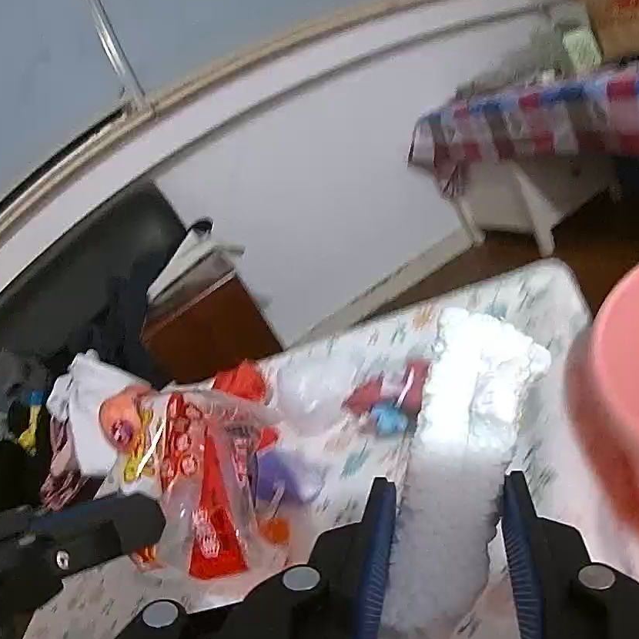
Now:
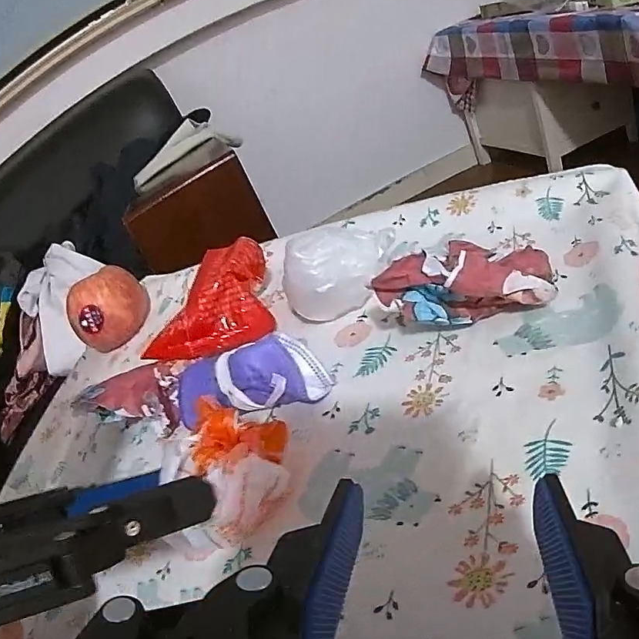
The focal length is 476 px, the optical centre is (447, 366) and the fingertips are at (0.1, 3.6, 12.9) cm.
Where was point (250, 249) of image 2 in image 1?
[252, 372]
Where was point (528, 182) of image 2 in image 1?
[479, 288]
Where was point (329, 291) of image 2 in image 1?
[315, 409]
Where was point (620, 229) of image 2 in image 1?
[552, 327]
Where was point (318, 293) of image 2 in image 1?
[306, 413]
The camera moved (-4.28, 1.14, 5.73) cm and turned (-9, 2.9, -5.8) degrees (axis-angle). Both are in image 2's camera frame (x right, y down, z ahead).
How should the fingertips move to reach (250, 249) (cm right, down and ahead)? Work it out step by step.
In image 1: (252, 372)
Lens distortion: too large to triangulate
Estimated depth ≈ 31.3 cm
Right of the camera ≈ -14.1 cm
Down from the camera ≈ -8.4 cm
From the fingertips = (right, down, depth) − fingertips = (-14.1, -8.4, 31.3) − (0.1, 3.6, 12.9) = (-14.2, -12.0, 18.4) cm
Between the fingers? no
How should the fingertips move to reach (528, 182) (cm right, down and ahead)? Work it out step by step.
In image 1: (479, 288)
Lens distortion: too large to triangulate
Estimated depth ≈ 32.1 cm
Right of the camera ≈ 5.8 cm
Down from the camera ≈ -13.2 cm
From the fingertips = (right, down, depth) − fingertips = (5.8, -13.2, 32.1) − (0.1, 3.6, 12.9) = (5.7, -16.8, 19.2) cm
Between the fingers? no
